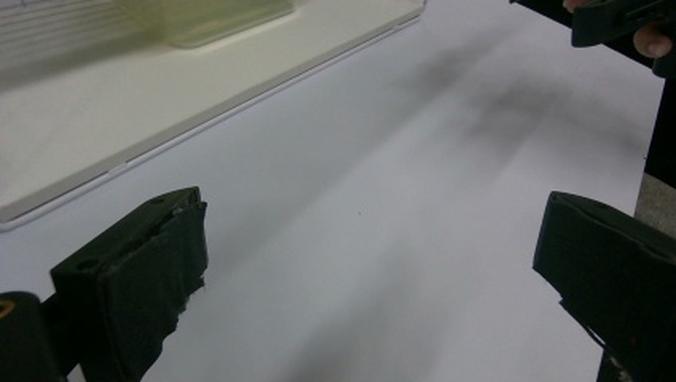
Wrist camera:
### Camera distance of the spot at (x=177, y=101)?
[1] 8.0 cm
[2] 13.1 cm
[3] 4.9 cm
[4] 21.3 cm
4

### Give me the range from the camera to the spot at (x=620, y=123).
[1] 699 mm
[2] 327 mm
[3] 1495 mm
2

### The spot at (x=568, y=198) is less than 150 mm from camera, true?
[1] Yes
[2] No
1

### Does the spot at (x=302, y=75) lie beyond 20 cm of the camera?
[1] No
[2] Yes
2

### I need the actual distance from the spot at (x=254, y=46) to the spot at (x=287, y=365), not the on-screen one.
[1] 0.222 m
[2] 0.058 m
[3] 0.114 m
1

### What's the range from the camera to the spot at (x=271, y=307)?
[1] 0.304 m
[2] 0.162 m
2

